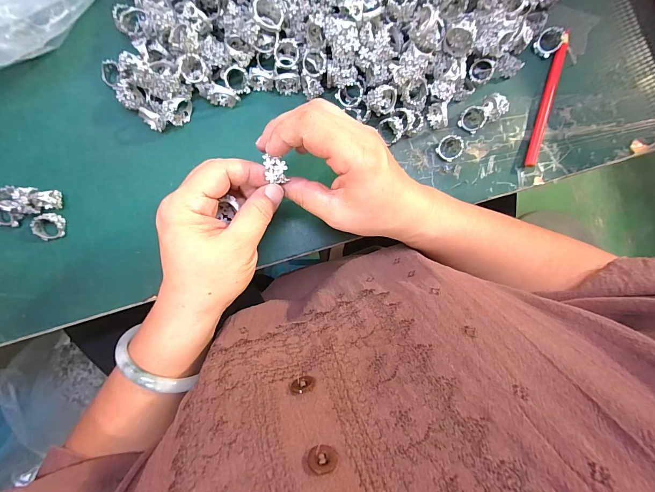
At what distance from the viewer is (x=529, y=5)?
277 mm

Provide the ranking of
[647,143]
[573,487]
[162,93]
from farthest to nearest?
[647,143]
[162,93]
[573,487]

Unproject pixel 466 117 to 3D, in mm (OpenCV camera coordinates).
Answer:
(137, -126, 311)

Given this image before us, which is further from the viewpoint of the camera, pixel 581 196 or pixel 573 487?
pixel 581 196

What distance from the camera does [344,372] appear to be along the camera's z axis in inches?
6.78

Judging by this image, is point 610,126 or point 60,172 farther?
point 610,126

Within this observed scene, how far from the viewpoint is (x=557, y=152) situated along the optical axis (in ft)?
1.021

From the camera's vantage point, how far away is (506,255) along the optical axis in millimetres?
250

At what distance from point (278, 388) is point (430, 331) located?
87 mm

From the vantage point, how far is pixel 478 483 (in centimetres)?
12.6

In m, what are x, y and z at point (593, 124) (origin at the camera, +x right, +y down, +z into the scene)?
(0.266, -0.121, 0.315)

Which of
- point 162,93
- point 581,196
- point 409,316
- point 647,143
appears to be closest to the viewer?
point 409,316

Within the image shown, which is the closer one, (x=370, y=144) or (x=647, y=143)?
(x=370, y=144)

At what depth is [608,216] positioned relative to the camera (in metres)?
1.104

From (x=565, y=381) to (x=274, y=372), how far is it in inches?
5.62

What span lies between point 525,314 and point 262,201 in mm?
175

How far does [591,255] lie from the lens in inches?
10.06

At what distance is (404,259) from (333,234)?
7.5 cm

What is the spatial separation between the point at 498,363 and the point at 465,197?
19.3 cm

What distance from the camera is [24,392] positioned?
0.686 meters

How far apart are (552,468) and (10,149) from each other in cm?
43.6

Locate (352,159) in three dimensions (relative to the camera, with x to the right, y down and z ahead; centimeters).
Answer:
(1.5, -5.3, 19.3)

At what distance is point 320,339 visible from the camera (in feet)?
0.645
